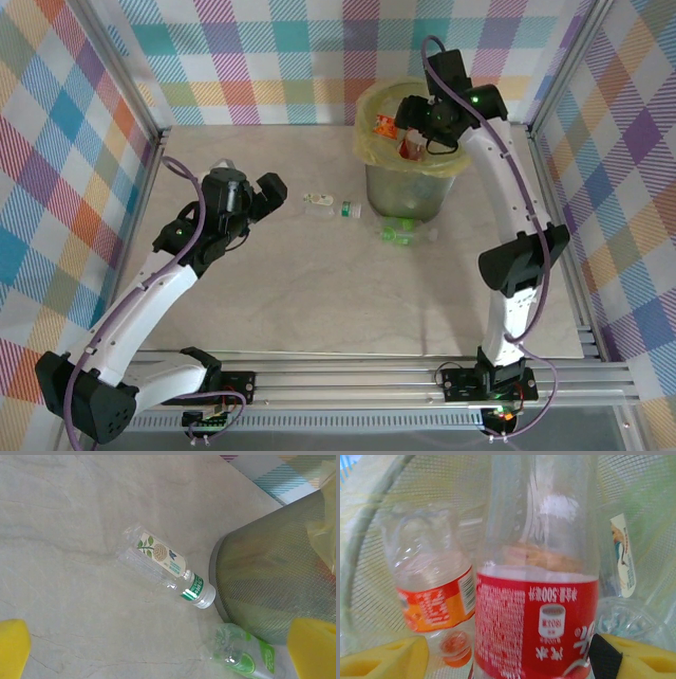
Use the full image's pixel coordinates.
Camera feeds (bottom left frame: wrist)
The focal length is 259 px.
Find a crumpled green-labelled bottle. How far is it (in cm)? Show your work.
Location: (245, 655)
Edges: (238, 673), (258, 638)
Size in the image = sqrt((258 - 238)^2 + (673 - 638)^2) = 40 px
Physical size: about 6.0 cm
Depth = focal length * physical size / size in the image = 259 * 6.0 / 40 = 38.9 cm
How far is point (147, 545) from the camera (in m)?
0.333
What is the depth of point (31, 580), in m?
0.300
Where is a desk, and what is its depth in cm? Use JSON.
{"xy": [49, 507], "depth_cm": 33.6}
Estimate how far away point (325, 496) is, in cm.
28.9
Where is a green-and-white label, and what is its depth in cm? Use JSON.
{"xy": [163, 564], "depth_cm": 33.7}
